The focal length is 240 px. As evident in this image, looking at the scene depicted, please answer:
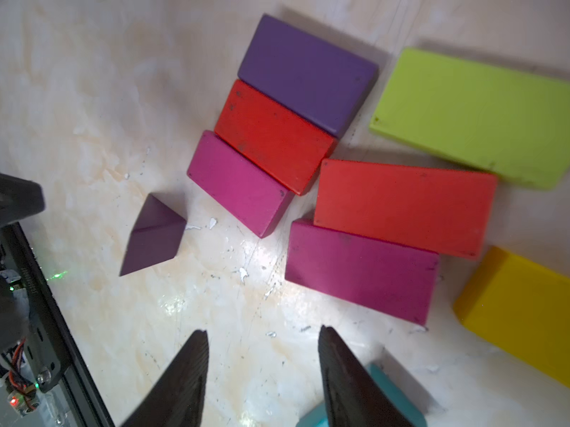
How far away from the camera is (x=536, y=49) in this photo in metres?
0.10

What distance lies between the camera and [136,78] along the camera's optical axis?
16.7 centimetres

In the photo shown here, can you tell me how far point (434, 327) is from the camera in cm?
11.6

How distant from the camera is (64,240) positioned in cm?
22.7

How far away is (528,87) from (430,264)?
0.07m

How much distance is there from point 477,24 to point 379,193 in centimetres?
7.2

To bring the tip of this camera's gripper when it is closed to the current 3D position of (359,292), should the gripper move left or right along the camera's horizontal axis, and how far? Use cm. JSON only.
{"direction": "right", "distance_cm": 4.2}

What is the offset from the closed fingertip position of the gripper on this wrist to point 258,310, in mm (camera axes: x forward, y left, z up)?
(53, 8, -8)

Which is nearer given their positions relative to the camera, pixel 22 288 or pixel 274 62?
pixel 274 62

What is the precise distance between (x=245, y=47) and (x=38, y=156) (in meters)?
0.26

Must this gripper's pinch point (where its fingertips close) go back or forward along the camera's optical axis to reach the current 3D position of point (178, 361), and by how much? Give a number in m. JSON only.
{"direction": "back", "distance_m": 0.023}

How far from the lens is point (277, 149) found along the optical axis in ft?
0.39

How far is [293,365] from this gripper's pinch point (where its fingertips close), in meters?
0.06

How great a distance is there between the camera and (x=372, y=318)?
125mm

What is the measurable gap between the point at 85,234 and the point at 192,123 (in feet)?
0.53

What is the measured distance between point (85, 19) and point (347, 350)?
0.29m

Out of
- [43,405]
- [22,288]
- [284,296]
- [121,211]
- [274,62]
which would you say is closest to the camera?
[274,62]

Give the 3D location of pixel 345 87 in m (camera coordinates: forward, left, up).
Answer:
(0.106, -0.026, 0.052)

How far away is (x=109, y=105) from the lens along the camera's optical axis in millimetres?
182

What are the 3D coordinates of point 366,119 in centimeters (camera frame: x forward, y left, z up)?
(11.8, -3.8, 4.2)

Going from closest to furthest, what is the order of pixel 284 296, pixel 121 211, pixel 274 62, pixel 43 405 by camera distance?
pixel 274 62
pixel 284 296
pixel 121 211
pixel 43 405

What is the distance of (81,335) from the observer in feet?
0.76

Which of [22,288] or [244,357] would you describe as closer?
[244,357]

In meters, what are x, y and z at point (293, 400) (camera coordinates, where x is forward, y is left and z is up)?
(0.147, -0.004, -0.104)

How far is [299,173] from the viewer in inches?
4.60

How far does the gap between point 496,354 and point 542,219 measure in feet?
0.18

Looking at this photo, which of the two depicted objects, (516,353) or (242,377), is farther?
(242,377)
